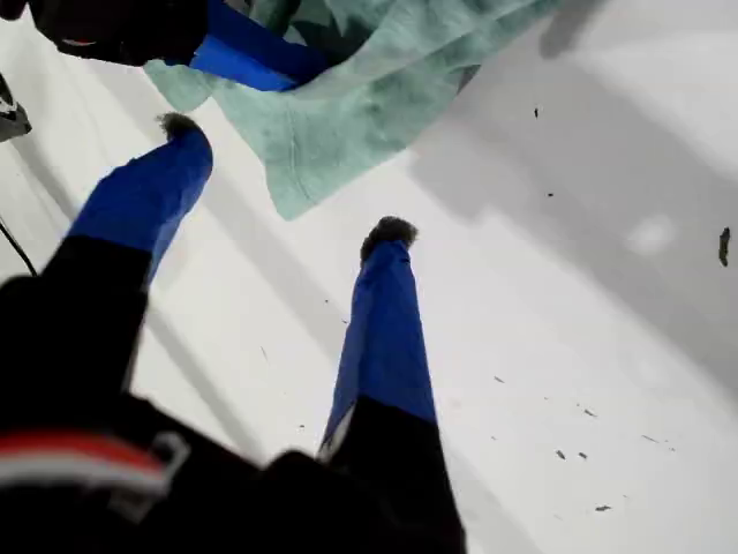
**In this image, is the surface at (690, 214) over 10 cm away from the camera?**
Yes.

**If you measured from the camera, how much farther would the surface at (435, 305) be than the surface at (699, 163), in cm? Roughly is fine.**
~7 cm.

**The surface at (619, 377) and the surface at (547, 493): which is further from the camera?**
The surface at (547, 493).

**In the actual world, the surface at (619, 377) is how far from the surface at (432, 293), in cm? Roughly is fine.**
~7 cm.

